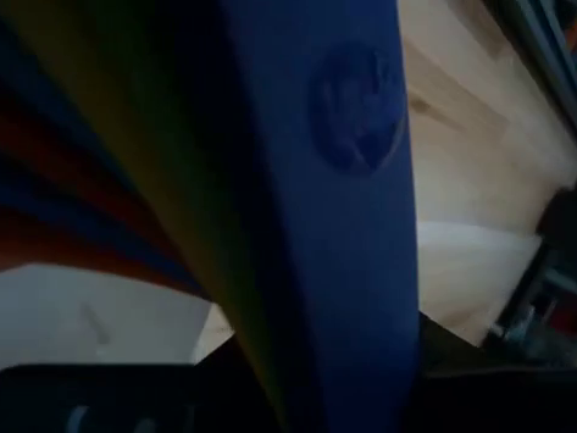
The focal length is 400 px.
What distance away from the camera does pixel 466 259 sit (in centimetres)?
41.3

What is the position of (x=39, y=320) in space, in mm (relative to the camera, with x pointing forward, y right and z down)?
(128, -81, 34)

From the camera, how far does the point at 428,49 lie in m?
0.206

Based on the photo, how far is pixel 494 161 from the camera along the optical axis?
343 millimetres

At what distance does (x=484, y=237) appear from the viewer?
0.422 metres

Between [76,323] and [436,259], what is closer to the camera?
[76,323]

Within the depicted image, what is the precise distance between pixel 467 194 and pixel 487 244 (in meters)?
0.137

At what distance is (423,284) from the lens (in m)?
0.357

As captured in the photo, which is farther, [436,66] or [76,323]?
[436,66]

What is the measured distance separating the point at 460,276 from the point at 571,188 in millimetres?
347

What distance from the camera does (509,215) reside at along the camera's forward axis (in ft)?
1.473

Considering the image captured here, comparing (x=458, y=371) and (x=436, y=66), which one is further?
(x=436, y=66)

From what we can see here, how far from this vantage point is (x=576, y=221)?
532 mm

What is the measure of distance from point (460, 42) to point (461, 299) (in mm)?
332

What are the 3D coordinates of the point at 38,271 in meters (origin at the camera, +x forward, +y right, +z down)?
(0.121, -0.077, 0.017)

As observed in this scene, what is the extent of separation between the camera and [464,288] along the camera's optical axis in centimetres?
45.3

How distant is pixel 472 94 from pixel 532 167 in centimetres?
22.6

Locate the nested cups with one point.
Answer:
[316, 179]
